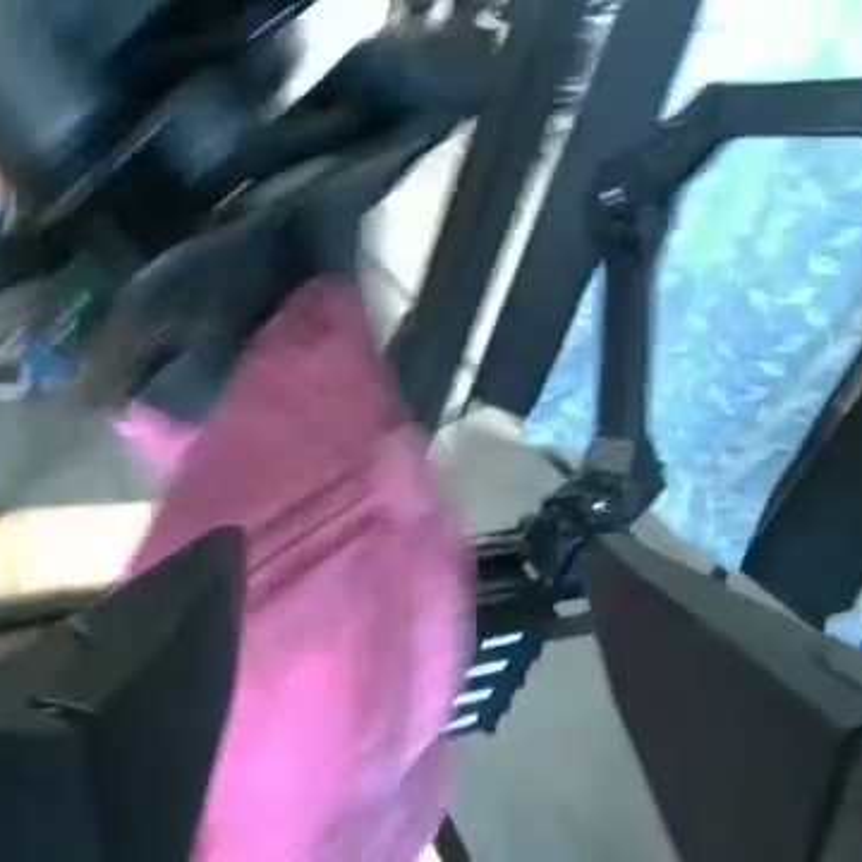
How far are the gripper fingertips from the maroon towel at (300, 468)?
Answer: 2.5 in
